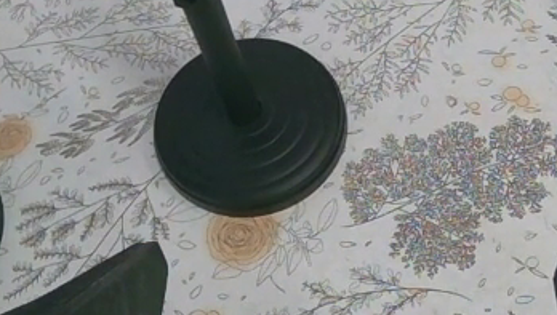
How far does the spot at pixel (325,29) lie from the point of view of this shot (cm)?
44.0 centimeters
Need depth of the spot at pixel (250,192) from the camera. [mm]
383 millimeters
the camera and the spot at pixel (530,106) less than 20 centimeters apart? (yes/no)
No
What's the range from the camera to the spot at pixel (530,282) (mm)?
350 millimeters
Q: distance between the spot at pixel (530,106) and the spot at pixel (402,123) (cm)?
7.7 centimeters
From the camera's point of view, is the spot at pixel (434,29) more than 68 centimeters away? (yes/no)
No
